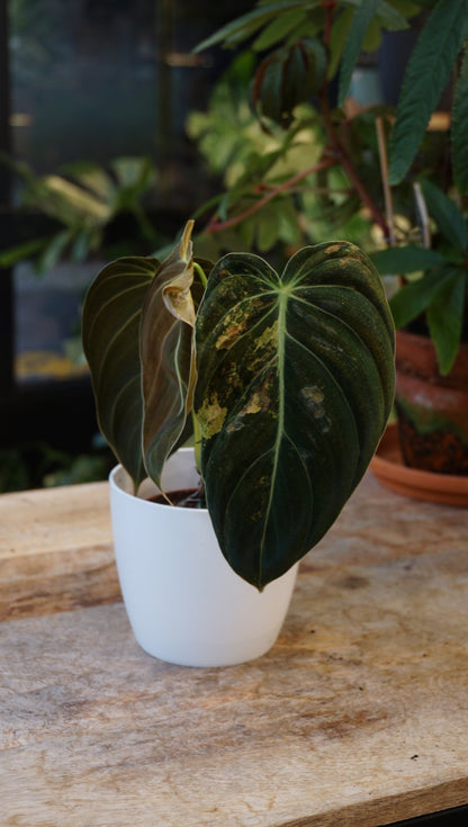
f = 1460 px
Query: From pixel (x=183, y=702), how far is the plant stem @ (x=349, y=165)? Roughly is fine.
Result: 55 cm
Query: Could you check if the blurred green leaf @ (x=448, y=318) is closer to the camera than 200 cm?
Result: Yes
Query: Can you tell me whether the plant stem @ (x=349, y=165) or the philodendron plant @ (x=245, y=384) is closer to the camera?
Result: The philodendron plant
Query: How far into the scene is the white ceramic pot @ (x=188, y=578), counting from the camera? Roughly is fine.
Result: 98 cm
